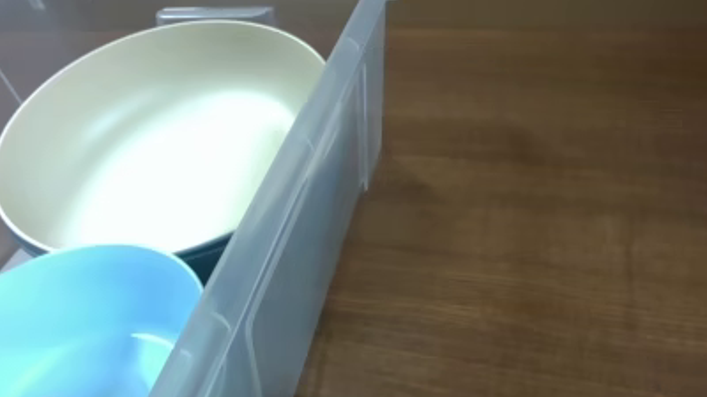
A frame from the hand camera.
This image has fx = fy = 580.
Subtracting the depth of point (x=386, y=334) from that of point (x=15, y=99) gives 109 millimetres.
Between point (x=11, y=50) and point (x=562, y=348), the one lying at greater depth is point (x=11, y=50).
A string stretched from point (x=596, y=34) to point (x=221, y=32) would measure 364 millimetres.
